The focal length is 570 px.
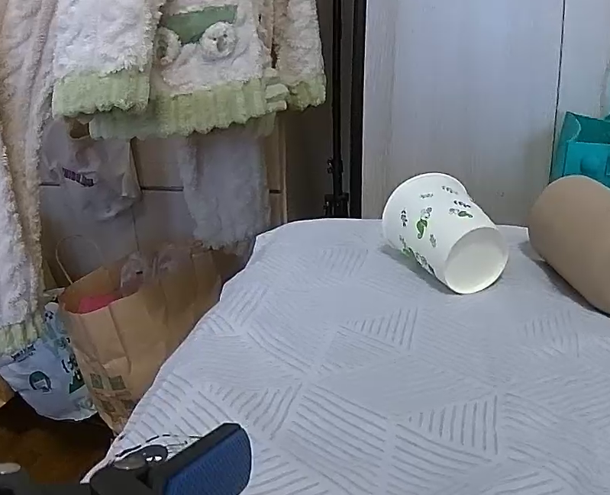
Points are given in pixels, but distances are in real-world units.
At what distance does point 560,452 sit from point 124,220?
121.6 cm

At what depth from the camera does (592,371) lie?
277 mm

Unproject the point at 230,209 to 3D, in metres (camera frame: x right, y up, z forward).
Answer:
(-0.140, 0.071, 1.052)

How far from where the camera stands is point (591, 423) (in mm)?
236

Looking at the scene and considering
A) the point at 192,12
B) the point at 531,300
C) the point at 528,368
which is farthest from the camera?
the point at 192,12

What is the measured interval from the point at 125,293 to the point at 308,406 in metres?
0.84

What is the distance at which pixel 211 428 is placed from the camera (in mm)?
252

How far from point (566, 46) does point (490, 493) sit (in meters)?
0.89

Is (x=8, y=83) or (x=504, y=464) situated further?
(x=8, y=83)

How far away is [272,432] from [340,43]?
973mm

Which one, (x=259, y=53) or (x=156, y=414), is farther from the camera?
(x=259, y=53)

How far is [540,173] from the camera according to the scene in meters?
0.96

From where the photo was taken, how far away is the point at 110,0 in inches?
21.44

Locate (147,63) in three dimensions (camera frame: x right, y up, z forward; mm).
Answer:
(-176, 198, 581)

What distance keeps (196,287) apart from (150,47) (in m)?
0.56

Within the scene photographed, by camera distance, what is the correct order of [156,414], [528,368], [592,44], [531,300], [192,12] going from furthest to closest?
[592,44] → [192,12] → [531,300] → [528,368] → [156,414]

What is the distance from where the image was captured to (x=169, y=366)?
0.30 metres

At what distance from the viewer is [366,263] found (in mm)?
427

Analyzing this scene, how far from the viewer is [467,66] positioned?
918mm

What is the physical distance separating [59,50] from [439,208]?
473mm

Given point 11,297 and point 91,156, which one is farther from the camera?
point 91,156

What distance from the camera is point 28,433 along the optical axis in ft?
4.15

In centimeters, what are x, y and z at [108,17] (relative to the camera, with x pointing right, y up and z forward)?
(-21.9, 24.4, 55.0)
